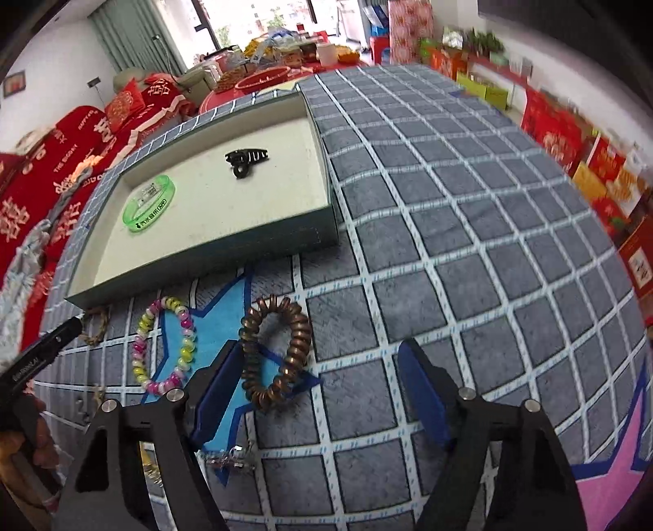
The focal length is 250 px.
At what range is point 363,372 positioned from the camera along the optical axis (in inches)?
4.71

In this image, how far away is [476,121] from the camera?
202 millimetres

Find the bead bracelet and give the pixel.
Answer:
[165, 347]

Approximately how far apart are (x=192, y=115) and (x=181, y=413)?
253.7 centimetres

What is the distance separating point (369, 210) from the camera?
16.6 centimetres

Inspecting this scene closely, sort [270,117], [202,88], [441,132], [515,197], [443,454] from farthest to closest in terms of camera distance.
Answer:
[202,88] > [270,117] > [441,132] > [515,197] > [443,454]

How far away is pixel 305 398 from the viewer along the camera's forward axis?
119 millimetres

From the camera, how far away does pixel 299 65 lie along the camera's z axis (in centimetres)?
77.1

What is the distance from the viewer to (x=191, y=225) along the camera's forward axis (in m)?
0.196

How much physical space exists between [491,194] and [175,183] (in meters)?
0.317

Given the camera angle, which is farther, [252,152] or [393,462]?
[252,152]

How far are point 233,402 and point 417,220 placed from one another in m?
0.160

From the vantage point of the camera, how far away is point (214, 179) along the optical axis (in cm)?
22.3

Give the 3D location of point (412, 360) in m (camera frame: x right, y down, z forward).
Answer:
(0.038, 0.033, 0.094)

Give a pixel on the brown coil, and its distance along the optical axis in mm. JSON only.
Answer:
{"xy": [274, 351], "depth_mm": 135}

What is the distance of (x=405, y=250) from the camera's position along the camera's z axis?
0.146m

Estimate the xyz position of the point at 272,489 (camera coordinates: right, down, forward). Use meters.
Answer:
(-0.025, 0.112, 0.097)

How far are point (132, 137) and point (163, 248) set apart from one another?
59.41 inches

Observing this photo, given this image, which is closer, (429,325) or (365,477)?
(365,477)
